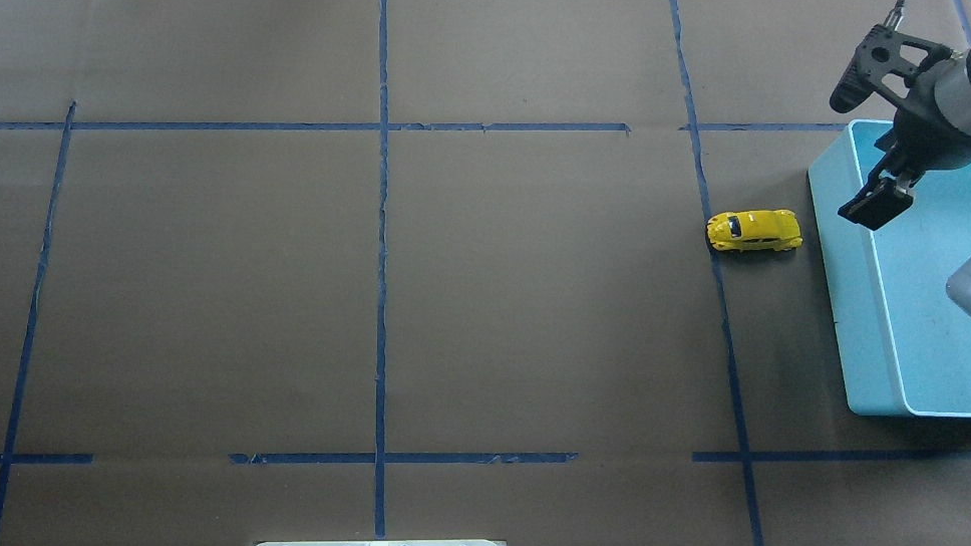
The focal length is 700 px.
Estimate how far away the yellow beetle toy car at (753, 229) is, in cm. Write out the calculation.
Real size ≈ 10.6 cm
Opposite edges: (706, 229), (800, 229)
Size in the image = 800 - 706 = 94 px
Distance from the camera = focal length * real size / size in the image = 700 * 10.6 / 94 = 78.9 cm
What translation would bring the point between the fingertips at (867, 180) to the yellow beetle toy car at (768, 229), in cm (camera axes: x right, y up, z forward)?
-6.0, -5.3, 8.0
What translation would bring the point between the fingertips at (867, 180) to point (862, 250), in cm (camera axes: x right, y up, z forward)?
1.0, -7.4, 2.3
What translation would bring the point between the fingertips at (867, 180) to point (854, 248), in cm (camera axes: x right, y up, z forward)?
1.4, -7.3, 4.3
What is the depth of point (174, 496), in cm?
73.9
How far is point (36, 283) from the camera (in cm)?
82.2
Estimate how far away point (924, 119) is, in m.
0.583
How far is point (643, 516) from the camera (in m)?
0.738
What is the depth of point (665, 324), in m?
0.815
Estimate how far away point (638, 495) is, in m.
0.745
